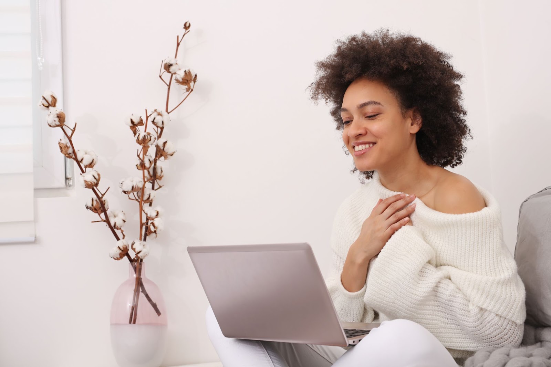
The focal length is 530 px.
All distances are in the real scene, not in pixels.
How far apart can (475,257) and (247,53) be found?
1.27 metres

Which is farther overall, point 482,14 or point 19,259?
point 482,14

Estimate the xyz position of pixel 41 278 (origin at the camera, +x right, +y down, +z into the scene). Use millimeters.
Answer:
(-849, 343, 1929)

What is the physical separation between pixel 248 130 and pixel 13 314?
1093 mm

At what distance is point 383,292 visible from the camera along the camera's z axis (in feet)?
4.28

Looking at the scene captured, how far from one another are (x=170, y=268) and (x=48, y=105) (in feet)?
2.40

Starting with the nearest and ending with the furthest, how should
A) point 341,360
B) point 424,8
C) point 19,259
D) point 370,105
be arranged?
point 341,360 < point 370,105 < point 19,259 < point 424,8

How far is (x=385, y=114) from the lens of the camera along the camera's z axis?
4.65 ft

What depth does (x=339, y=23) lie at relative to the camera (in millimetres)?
2217

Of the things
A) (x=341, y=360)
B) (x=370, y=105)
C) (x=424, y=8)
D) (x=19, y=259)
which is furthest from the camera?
(x=424, y=8)

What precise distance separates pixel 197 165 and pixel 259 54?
0.52 metres

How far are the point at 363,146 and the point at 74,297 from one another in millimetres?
1218

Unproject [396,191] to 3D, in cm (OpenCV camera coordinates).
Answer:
(34, 2, 148)

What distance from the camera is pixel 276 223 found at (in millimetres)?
2115

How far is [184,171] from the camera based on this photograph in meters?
2.06

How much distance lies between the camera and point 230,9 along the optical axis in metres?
2.14

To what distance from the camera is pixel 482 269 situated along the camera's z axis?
1236 millimetres

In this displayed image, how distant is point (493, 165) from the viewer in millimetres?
2227

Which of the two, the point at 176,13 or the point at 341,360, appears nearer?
the point at 341,360

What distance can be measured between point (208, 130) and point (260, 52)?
15.2 inches

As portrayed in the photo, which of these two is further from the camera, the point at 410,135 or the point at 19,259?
the point at 19,259

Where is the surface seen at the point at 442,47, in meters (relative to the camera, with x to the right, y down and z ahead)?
(0.71, -0.58, 2.27)

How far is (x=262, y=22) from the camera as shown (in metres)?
2.16
